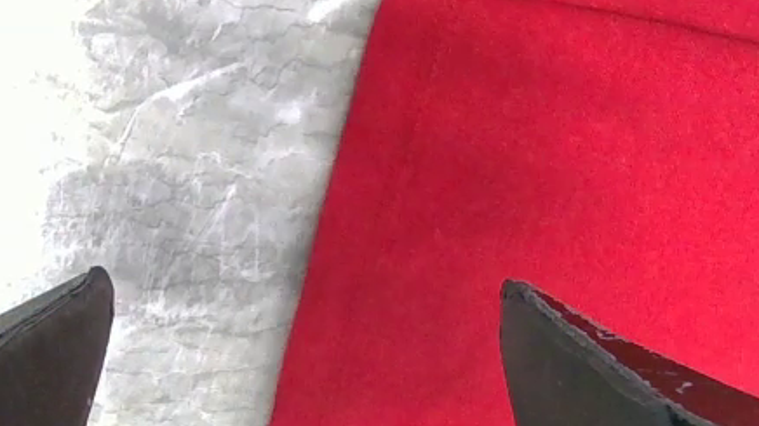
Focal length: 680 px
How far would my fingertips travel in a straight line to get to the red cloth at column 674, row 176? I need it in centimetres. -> The fingertips are 14.4 cm from the red cloth at column 674, row 176.
